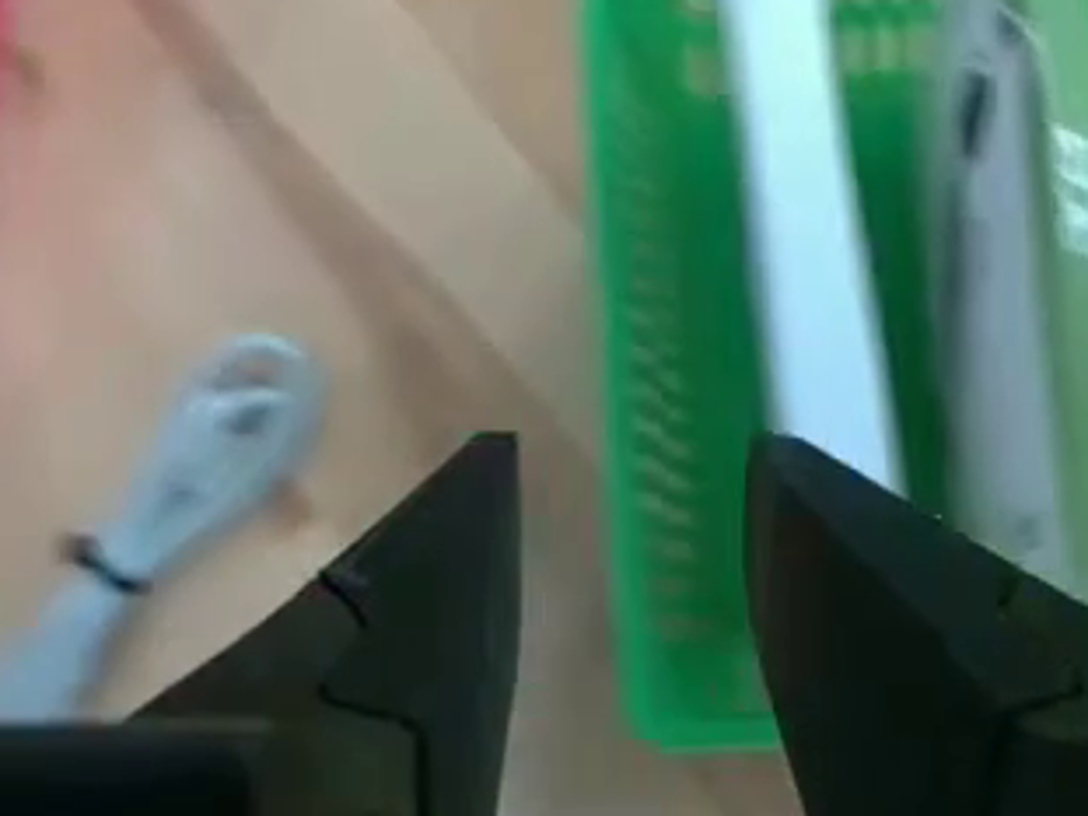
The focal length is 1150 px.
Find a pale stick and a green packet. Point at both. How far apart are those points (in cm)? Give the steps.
Pale stick: pixel (802, 201), depth ~ 17.3 cm
Green packet: pixel (1047, 253), depth ~ 16.4 cm
Difference in the image plane ~ 3.5 cm
Depth difference = 17.3 - 16.4 = 0.9 cm
Total distance = sqrt(difference in the image plane**2 + depth difference**2) = sqrt(3.5**2 + 0.9**2) = 3.6 cm
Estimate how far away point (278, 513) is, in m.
0.263
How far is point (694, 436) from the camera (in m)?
0.245
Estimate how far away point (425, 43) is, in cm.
29.2
